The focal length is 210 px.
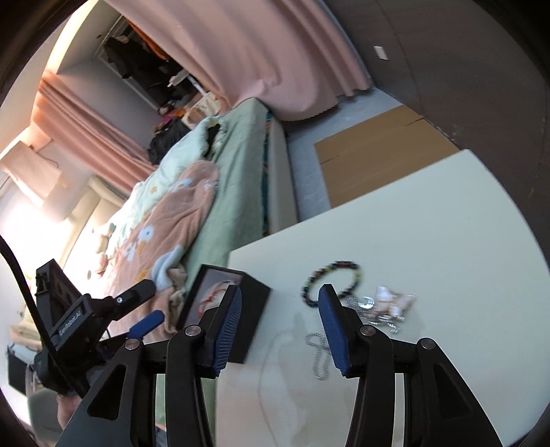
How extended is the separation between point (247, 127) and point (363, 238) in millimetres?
800

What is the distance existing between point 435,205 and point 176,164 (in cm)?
89.9

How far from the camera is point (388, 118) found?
3.181ft

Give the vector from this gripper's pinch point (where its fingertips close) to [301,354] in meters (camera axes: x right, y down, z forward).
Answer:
(0.025, 0.097, 0.085)

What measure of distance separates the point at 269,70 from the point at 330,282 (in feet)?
4.795

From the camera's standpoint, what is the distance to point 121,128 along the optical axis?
56.63 inches

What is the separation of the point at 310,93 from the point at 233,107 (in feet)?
1.767

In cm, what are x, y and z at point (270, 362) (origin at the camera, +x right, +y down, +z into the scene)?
(-0.9, 15.4, 22.8)

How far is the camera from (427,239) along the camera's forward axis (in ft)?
0.630

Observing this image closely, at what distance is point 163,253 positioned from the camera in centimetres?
45.1

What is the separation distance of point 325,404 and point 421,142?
1.059 meters

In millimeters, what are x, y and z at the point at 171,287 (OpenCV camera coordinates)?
(-230, 109, 409)

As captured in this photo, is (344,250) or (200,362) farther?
(344,250)

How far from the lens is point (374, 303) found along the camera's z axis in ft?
0.651

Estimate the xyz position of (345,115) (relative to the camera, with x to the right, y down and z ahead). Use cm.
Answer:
(46.7, -83.8, 123.6)

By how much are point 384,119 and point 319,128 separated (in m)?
0.484

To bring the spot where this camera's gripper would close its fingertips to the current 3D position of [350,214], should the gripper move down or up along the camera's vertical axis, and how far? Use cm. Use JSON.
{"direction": "up", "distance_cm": 6.8}

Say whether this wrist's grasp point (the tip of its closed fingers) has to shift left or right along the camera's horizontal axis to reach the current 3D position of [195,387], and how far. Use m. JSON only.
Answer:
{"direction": "left", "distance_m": 0.027}

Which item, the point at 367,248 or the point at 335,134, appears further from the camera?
the point at 335,134

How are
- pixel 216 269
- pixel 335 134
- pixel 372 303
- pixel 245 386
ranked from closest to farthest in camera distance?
1. pixel 372 303
2. pixel 245 386
3. pixel 216 269
4. pixel 335 134

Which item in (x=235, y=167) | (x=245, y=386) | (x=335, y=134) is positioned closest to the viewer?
(x=245, y=386)

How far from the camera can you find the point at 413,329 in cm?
15.8

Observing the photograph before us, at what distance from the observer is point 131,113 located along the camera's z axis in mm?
1598

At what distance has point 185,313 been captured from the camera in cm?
28.7

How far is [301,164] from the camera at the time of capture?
121.7 cm

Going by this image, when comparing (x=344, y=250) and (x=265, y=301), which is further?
(x=265, y=301)

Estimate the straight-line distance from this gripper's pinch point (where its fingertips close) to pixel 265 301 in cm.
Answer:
16.0
